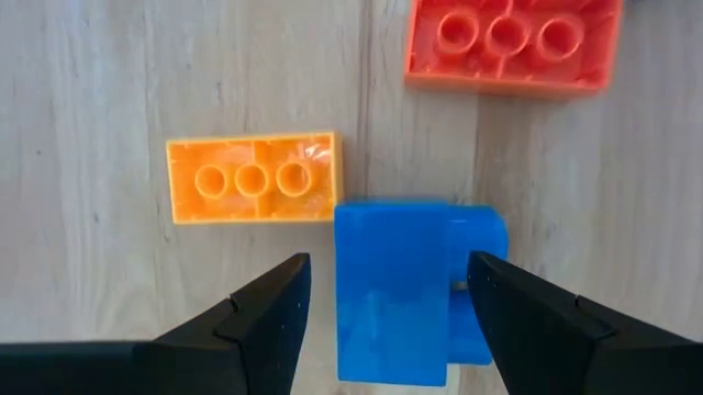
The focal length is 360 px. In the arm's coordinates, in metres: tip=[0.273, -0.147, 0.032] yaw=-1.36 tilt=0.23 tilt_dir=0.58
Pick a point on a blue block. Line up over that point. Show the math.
Blue block: pixel (401, 291)
Spot straight below the gripper: (387, 255)
Error right in the image ≈ 0.005 m
Error up in the image ≈ -0.012 m
Image right, in the arm's axes = (cos(yaw), sin(yaw)) = (cos(-1.36), sin(-1.36)) = (0.209, -0.978)
Image up, in the arm's axes = (-sin(yaw), cos(yaw)) = (0.978, 0.209)
Move = error right × image right + error up × image up = 0.005 × (0.209, -0.978) + (-0.012) × (0.978, 0.209) = (-0.011, -0.007) m
Goal = tip + move = (0.273, -0.147) + (-0.011, -0.007) = (0.262, -0.154) m
Length of the move = √((-0.011)² + (-0.007)²) = 0.013 m
Lined up before the move (within 0.02 m)? 0.013 < 0.02, so yes
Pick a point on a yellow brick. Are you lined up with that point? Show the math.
Yellow brick: pixel (252, 179)
Spot straight below the gripper: (387, 255)
Error right in the image ≈ -0.051 m
Error up in the image ≈ 0.024 m
Image right, in the arm's axes = (cos(yaw), sin(yaw)) = (cos(-1.36), sin(-1.36)) = (0.209, -0.978)
Image up, in the arm's axes = (-sin(yaw), cos(yaw)) = (0.978, 0.209)
Move = error right × image right + error up × image up = -0.051 × (0.209, -0.978) + 0.024 × (0.978, 0.209) = (0.013, 0.055) m
Goal = tip + move = (0.273, -0.147) + (0.013, 0.055) = (0.286, -0.092) m
Length of the move = √(0.013² + 0.055²) = 0.057 m
Lined up (within 0.02 m)? 0.057 ≥ 0.02, so no
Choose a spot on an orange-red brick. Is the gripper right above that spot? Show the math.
Orange-red brick: pixel (508, 41)
Spot straight below the gripper: (387, 255)
Error right in the image ≈ 0.037 m
Error up in the image ≈ 0.070 m
Image right, in the arm's axes = (cos(yaw), sin(yaw)) = (cos(-1.36), sin(-1.36)) = (0.209, -0.978)
Image up, in the arm's axes = (-sin(yaw), cos(yaw)) = (0.978, 0.209)
Move = error right × image right + error up × image up = 0.037 × (0.209, -0.978) + 0.070 × (0.978, 0.209) = (0.076, -0.022) m
Goal = tip + move = (0.273, -0.147) + (0.076, -0.022) = (0.349, -0.169) m
Length of the move = √(0.076² + (-0.022)²) = 0.079 m
Lined up (within 0.02 m)? 0.079 ≥ 0.02, so no
